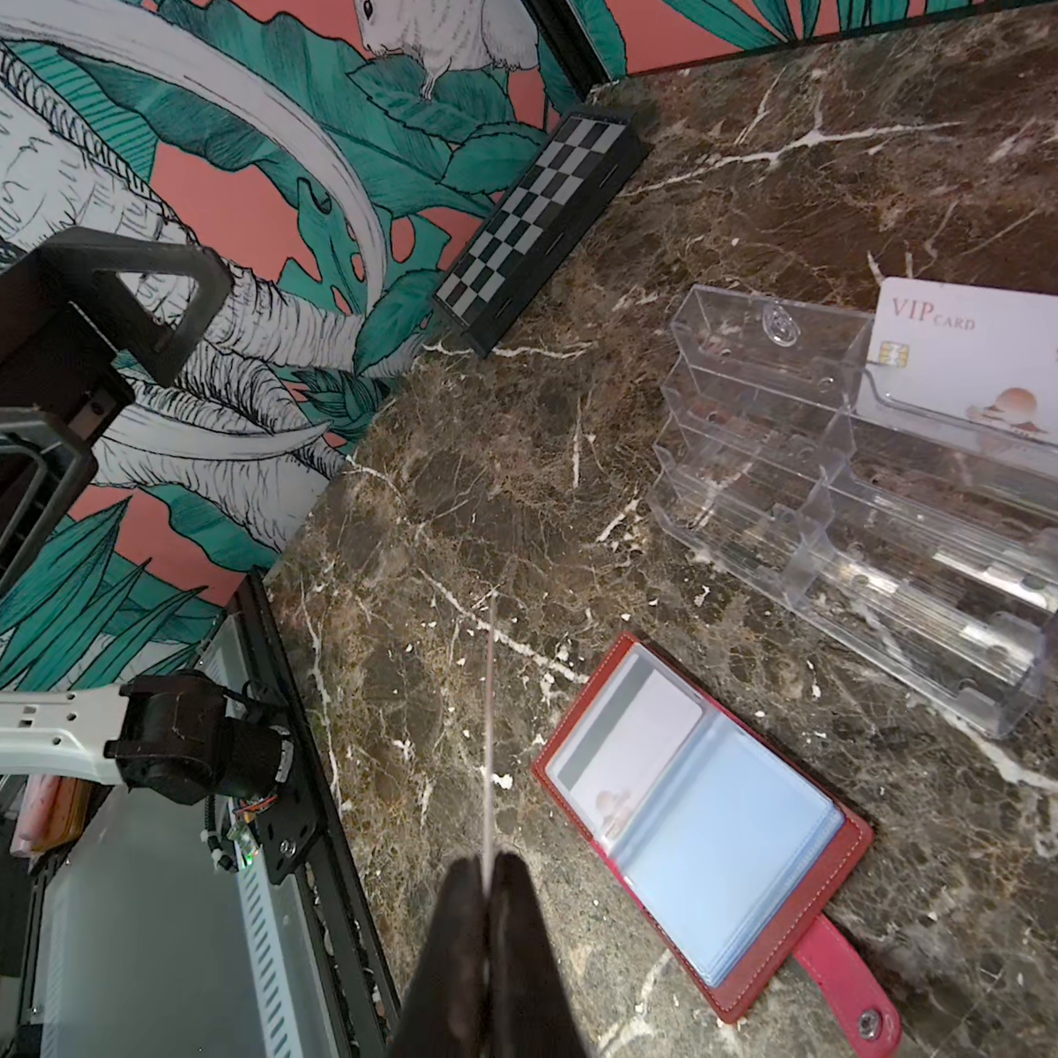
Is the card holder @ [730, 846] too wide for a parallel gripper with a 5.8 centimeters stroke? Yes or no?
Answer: yes
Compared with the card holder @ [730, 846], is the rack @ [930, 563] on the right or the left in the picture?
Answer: right
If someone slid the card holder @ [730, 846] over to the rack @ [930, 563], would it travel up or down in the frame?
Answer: up
